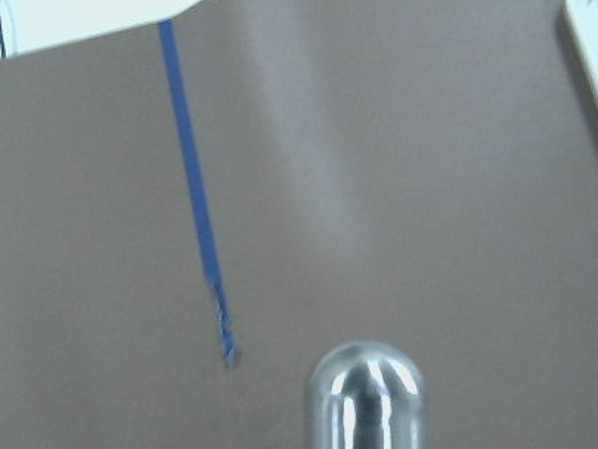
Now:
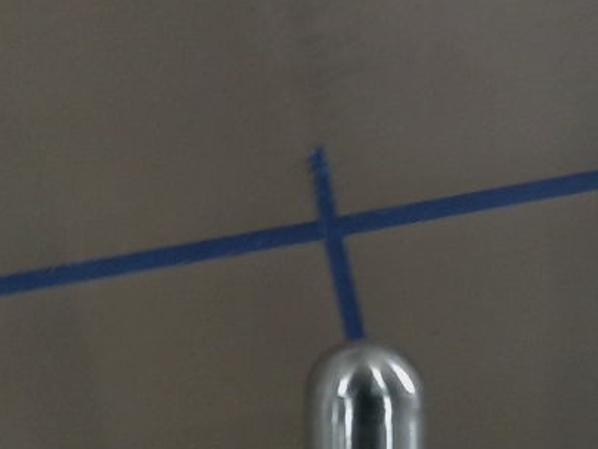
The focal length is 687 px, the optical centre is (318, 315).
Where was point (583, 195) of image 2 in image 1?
out of view
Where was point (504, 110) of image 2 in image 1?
out of view
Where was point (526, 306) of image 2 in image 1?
out of view
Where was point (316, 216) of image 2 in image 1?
out of view
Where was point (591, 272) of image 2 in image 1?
out of view
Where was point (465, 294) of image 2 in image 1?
out of view
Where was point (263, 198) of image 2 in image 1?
out of view
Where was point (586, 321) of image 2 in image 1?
out of view
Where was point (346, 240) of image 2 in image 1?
out of view
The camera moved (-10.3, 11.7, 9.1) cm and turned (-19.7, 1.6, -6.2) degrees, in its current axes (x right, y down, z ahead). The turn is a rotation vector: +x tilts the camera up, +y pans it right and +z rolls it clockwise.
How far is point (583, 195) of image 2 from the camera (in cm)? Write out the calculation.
In image 1: out of view, so can't triangulate
Depth by eye ≈ 32.4 cm
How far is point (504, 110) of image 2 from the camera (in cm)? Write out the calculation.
In image 1: out of view, so can't triangulate
Depth by eye ≈ 32.6 cm
